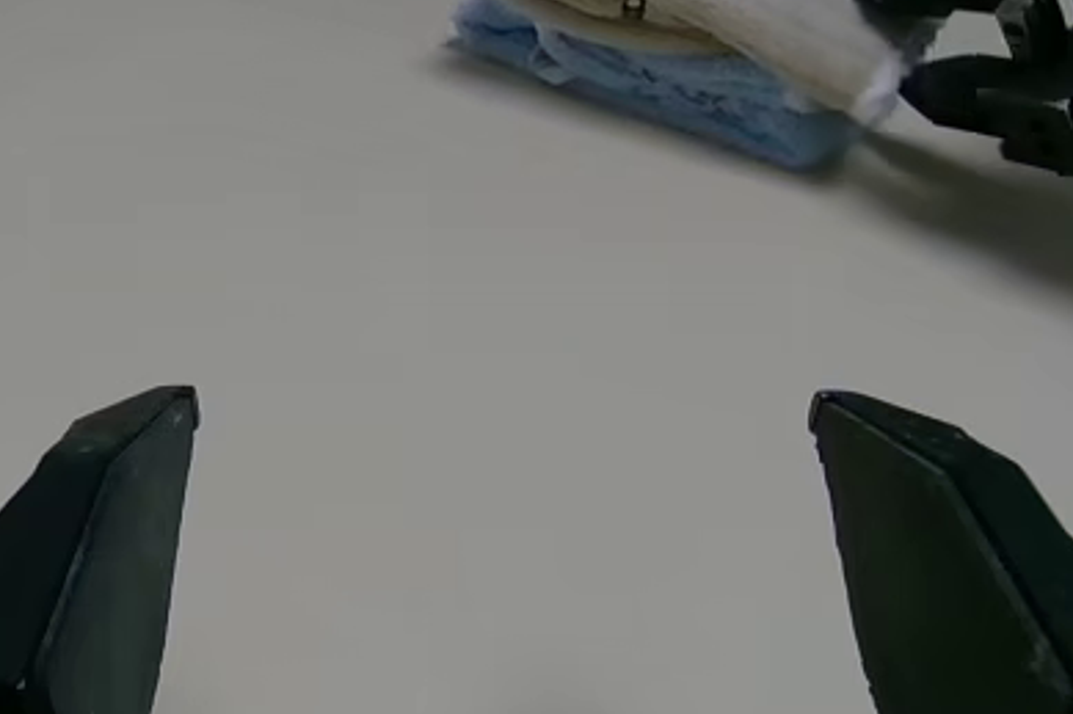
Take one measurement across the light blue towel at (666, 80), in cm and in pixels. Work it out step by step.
Actual span: about 17.5 cm
Endpoints: (460, 8), (848, 145)
Span in pixels = sqrt((848 - 460)^2 + (145 - 8)^2) = 411 px
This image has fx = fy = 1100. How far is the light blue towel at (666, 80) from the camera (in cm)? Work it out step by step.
Depth = focal length * actual span / span in pixels = 1100 * 17.5 / 411 = 46.8 cm
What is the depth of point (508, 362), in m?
0.301
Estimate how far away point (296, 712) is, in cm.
20.6
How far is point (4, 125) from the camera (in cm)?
42.7
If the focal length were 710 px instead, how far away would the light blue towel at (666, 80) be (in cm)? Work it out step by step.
Depth = focal length * actual span / span in pixels = 710 * 17.5 / 411 = 30.2 cm
